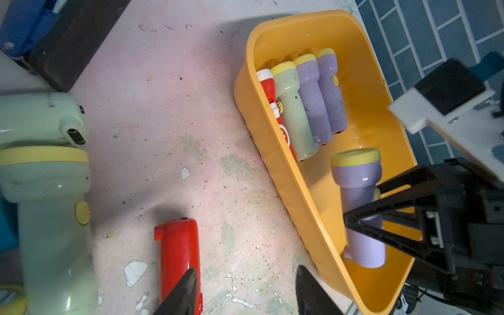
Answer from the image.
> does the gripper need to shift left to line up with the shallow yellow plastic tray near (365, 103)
No
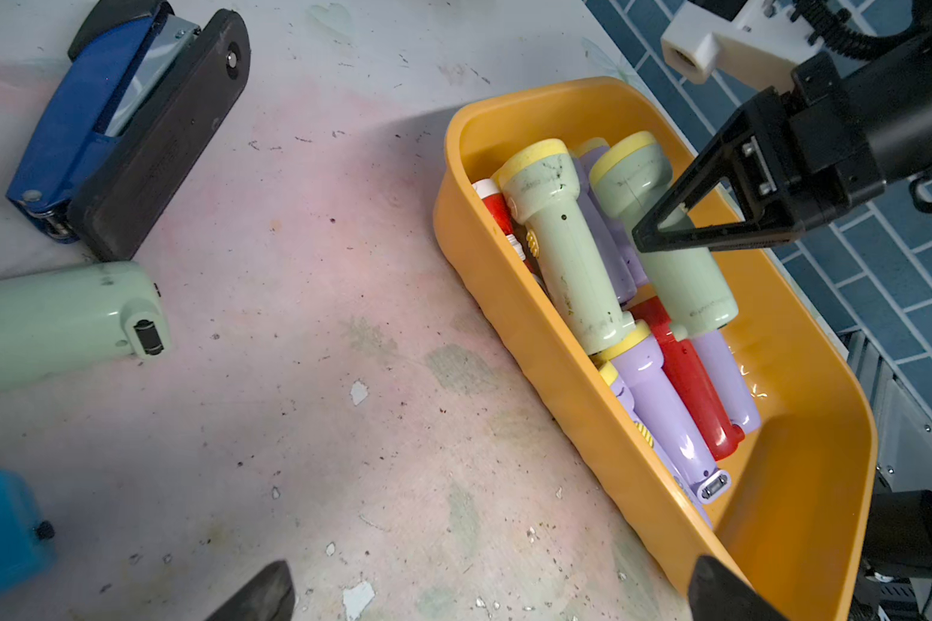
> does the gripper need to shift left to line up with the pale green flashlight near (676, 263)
No
